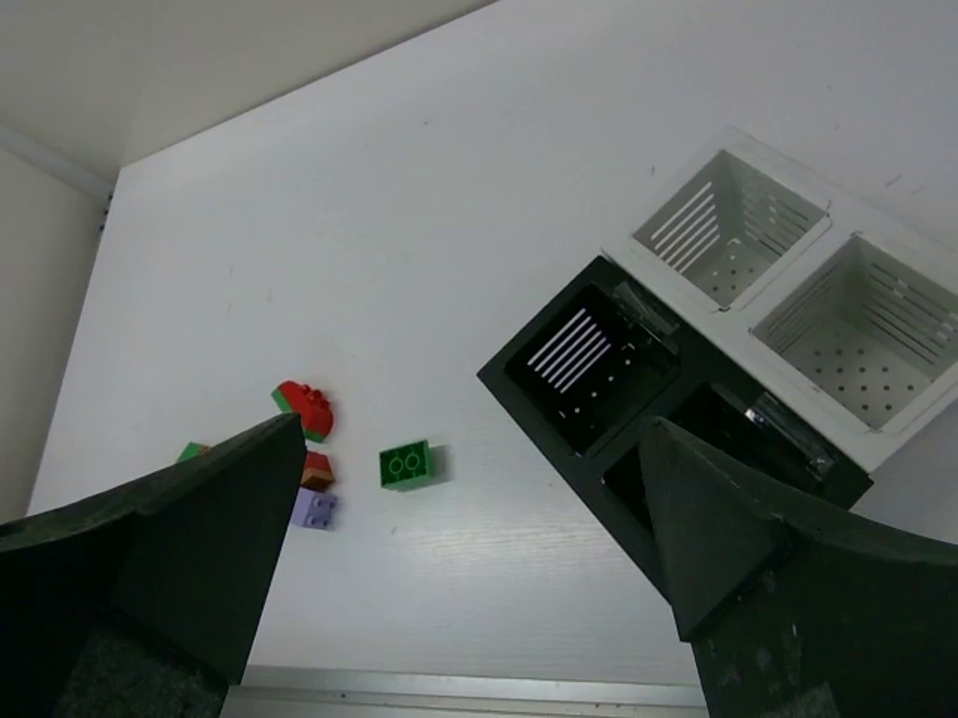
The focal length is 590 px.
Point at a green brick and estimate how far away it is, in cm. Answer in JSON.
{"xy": [406, 465], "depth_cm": 49.4}
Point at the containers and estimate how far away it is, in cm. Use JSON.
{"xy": [539, 428], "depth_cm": 33.3}
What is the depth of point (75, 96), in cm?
79.5
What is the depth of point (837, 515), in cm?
8.5
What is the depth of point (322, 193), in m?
0.687
